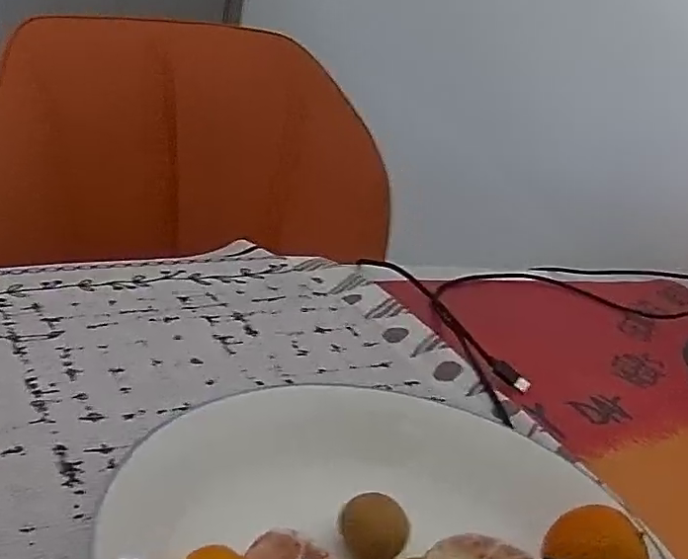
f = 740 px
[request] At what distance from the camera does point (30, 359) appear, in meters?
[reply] It's about 0.339 m away.
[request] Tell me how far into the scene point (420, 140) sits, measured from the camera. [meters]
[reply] Around 1.234 m.
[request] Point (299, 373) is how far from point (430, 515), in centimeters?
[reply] I'd say 12.8 cm.
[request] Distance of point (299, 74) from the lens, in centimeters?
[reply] Somewhere near 83.3 cm.
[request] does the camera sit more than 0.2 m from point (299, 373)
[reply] yes
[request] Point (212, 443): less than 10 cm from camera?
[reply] no
